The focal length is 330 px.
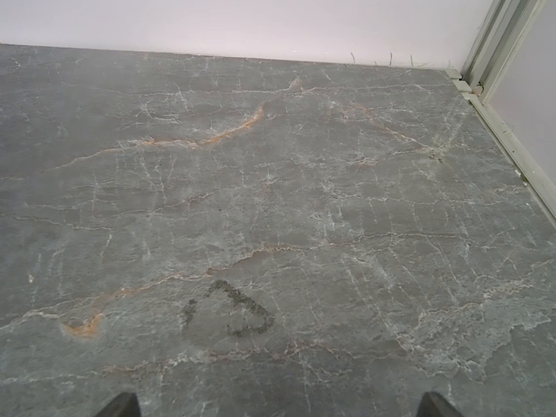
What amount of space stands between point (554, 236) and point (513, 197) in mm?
39

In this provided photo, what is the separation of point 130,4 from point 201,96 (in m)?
0.13

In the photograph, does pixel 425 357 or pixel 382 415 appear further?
pixel 425 357

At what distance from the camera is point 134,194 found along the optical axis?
0.772 ft

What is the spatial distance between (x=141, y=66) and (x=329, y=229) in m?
0.28

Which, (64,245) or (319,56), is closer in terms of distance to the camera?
(64,245)

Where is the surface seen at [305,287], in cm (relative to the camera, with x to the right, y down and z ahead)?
(1.7, 4.5, 19.5)

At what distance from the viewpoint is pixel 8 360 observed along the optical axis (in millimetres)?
156

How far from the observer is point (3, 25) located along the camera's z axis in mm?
363

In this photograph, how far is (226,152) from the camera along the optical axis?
0.27 metres

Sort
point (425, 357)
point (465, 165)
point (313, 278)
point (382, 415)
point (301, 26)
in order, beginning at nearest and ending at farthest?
point (382, 415), point (425, 357), point (313, 278), point (465, 165), point (301, 26)

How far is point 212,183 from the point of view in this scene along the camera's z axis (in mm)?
248

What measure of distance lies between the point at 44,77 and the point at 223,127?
0.20 m

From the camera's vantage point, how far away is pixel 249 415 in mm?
147

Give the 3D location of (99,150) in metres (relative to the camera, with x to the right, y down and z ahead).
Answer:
(-0.144, -0.043, 0.265)

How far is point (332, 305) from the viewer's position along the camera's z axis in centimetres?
18.8

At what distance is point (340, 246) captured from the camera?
0.22m

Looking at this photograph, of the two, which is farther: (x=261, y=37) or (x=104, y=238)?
(x=261, y=37)

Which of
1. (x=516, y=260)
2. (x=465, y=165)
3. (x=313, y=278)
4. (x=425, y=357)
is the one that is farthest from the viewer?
(x=465, y=165)

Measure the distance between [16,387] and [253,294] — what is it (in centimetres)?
12.1

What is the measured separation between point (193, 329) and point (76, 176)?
151 mm

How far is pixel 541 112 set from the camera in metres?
0.32

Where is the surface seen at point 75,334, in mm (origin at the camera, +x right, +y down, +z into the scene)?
(-107, 62, 167)
